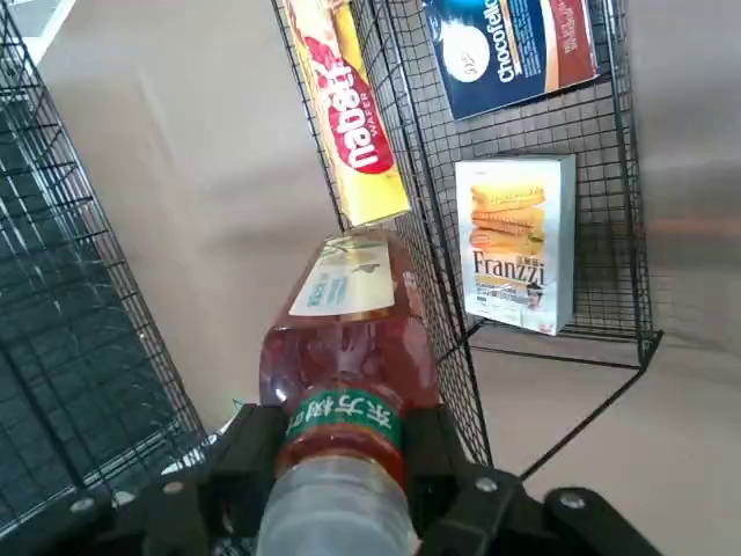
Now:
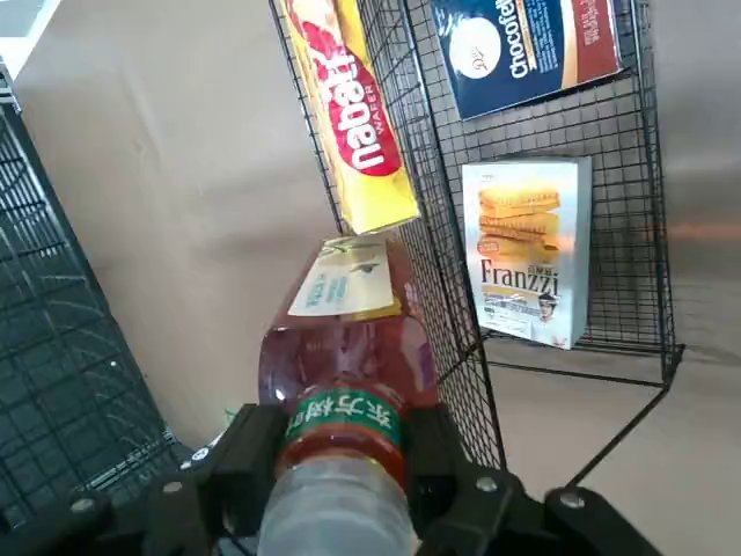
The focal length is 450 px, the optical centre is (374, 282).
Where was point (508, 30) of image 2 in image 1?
[496, 38]
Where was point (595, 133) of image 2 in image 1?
[578, 133]
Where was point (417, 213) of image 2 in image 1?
[408, 208]
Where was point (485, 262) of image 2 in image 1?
[477, 253]
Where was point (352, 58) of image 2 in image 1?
[349, 69]
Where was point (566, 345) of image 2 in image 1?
[552, 332]
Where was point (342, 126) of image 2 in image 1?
[340, 129]
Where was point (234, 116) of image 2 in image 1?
[241, 114]
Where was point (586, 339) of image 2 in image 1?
[571, 326]
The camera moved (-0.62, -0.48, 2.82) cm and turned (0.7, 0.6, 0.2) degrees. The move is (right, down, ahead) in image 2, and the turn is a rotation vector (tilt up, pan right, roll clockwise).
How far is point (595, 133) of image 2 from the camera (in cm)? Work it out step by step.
Match in image 1: (578, 133)
Lens distortion: small
Corrected for the turn = (578, 133) rotated by (-0.7, -0.6, -0.2) degrees = (571, 139)
Parallax in x = 571 - 595 = -24 px
Pixels from centre = 571 - 374 = 197 px
Depth = (focal length · move right - pixels from centre · move ahead) / parallax = (450 · (-0.62) - 197 · 2.82) / (-24) = (-279 - 555.54) / (-24) = -834.54 / (-24) = 34.8 cm
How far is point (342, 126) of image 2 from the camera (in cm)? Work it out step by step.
Match in image 1: (340, 129)
Lens distortion: small
Corrected for the turn = (340, 129) rotated by (-0.7, -0.6, -0.2) degrees = (335, 135)
Parallax in y = 135 - 126 = 9 px, too small to triangulate
Depth ≈ 22.2 cm
